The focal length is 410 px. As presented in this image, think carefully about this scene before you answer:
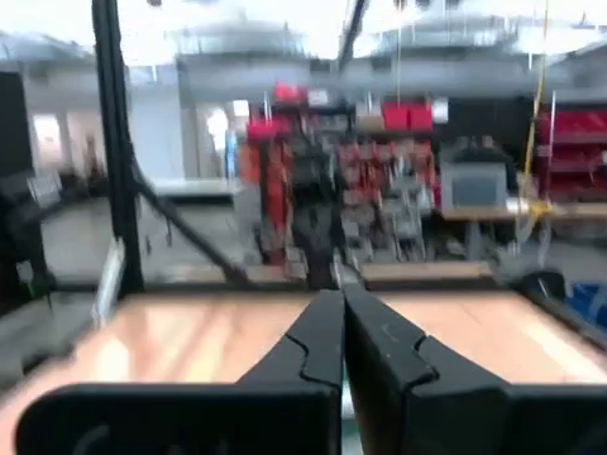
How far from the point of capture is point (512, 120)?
4427 millimetres

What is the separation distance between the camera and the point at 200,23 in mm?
4406

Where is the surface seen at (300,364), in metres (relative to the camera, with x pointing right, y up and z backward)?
(0.000, -0.021, -0.063)

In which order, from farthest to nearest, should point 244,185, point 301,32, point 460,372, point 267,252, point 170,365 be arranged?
point 301,32, point 244,185, point 267,252, point 170,365, point 460,372

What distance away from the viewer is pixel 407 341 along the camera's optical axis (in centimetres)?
7.0

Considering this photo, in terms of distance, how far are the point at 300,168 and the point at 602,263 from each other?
3.61 metres

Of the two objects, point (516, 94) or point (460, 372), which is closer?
point (460, 372)

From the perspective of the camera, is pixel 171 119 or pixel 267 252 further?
pixel 171 119

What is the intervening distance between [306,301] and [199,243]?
8.78 inches

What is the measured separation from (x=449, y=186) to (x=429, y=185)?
0.11m

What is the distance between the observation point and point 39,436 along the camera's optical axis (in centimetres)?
3.5

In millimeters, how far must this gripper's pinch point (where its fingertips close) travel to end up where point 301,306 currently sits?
622

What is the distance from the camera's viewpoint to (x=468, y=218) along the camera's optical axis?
225.4cm

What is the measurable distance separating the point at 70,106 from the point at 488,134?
4458 millimetres

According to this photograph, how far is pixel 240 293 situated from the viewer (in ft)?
2.51

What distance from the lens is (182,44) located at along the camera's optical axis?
448.2 cm

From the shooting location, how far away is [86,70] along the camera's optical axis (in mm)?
4208

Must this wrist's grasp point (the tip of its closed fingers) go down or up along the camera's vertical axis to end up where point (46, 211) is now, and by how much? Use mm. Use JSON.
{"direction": "up", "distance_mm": 50}

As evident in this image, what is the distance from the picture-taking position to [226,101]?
4.58 meters

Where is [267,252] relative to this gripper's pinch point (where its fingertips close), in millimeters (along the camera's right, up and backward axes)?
(-65, -19, -519)

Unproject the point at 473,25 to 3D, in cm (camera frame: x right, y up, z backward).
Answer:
(184.7, 218.7, -443.2)

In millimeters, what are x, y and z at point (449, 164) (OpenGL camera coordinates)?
(811, 347, -2274)

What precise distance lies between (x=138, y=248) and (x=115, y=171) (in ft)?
0.48

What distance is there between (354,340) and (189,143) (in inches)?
190.14

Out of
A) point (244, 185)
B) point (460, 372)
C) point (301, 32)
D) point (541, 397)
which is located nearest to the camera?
point (541, 397)

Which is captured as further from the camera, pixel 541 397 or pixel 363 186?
pixel 363 186

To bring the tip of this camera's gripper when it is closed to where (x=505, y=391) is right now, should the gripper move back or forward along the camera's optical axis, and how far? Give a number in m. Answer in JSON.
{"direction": "back", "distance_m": 0.074}
